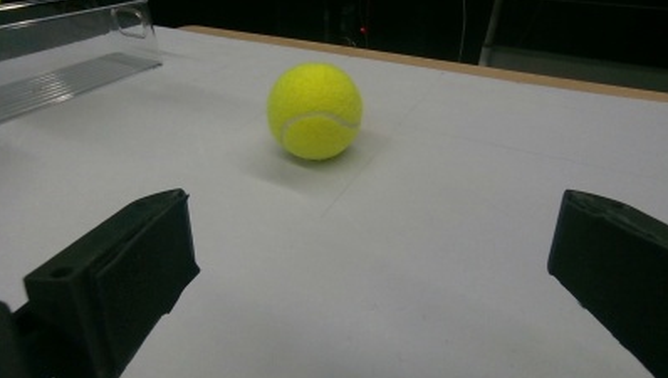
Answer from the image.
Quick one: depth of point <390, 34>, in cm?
172
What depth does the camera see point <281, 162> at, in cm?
27
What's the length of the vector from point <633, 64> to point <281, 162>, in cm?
151
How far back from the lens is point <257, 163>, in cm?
26
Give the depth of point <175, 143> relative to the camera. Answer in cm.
29
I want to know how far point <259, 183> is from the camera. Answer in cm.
24
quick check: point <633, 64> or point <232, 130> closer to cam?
point <232, 130>
